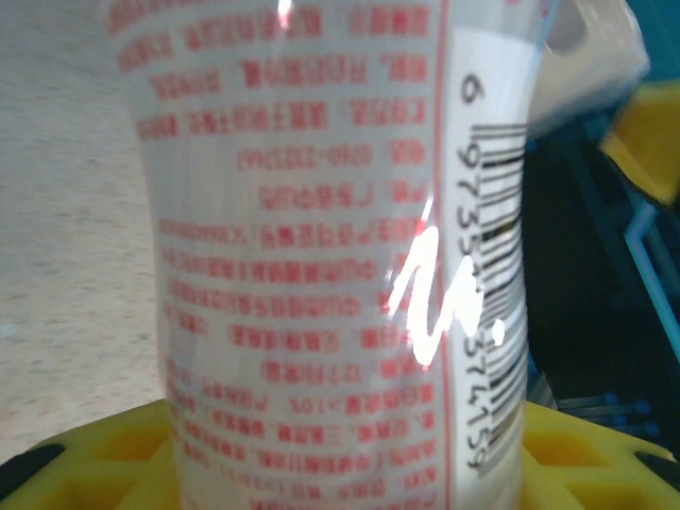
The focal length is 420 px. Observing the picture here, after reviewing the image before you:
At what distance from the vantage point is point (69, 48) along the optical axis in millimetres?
301

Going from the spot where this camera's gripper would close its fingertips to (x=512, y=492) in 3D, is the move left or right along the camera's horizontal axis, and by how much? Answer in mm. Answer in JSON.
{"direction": "right", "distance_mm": 24}

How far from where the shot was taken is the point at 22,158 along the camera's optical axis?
10.04 inches

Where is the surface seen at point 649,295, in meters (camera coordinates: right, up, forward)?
(0.474, -0.063, 0.626)

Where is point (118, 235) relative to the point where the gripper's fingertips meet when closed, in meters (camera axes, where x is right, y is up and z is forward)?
(-0.154, 0.047, 0.190)

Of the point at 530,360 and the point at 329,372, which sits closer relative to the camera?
the point at 329,372

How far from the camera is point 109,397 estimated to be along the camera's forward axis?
24.7 centimetres

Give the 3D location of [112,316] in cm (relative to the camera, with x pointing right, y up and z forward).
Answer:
(-14.6, -3.9, 26.3)

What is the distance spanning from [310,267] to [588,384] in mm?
809

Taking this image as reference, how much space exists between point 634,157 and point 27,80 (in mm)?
360

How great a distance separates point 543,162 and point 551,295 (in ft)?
0.75

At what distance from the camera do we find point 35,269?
241mm

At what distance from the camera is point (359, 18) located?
46mm

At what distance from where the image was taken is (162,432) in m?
0.07

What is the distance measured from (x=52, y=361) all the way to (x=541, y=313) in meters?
0.72

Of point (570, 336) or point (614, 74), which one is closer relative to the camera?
point (614, 74)

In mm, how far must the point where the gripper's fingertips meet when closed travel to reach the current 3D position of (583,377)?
760

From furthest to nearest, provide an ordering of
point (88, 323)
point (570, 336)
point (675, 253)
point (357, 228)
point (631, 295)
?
point (570, 336) > point (631, 295) > point (675, 253) > point (88, 323) > point (357, 228)

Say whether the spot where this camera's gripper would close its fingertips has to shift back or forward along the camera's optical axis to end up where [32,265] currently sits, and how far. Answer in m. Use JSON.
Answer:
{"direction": "forward", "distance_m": 0.148}

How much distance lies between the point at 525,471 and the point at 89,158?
12.53 inches

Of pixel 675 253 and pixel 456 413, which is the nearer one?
pixel 456 413

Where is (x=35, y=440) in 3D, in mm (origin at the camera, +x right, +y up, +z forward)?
(-161, -98, 217)

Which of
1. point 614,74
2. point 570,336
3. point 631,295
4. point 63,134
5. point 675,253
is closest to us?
point 63,134

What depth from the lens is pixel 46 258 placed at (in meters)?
0.25

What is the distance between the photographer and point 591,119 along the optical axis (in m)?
0.63

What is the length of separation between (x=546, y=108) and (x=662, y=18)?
0.34m

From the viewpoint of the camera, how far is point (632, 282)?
2.088 ft
